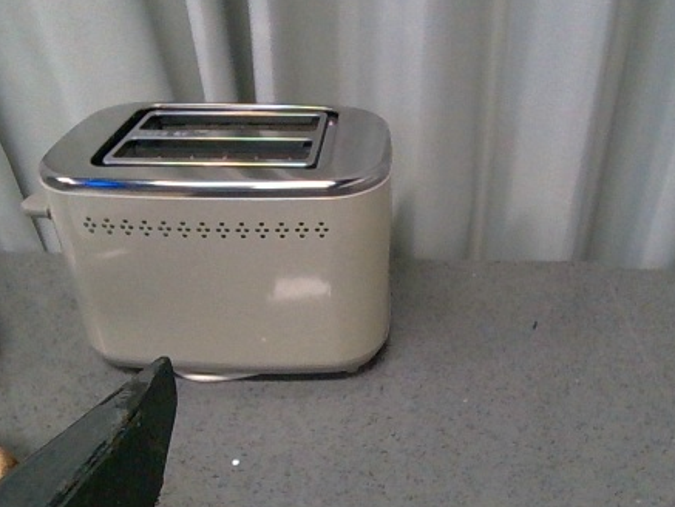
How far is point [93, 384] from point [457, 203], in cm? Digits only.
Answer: 39.1
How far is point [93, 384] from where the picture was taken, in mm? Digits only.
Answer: 510
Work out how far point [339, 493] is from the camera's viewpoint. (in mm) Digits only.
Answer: 412
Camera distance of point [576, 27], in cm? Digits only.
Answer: 52.4
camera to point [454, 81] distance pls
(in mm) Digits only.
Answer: 575
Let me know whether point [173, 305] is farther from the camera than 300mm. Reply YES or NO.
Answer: YES
